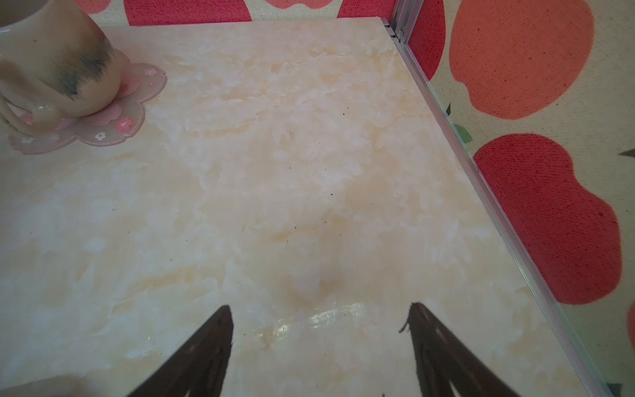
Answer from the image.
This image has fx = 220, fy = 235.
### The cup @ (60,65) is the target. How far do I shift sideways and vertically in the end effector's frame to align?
left: 21.4 cm, up: 9.1 cm

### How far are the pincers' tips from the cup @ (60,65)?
27.7 cm

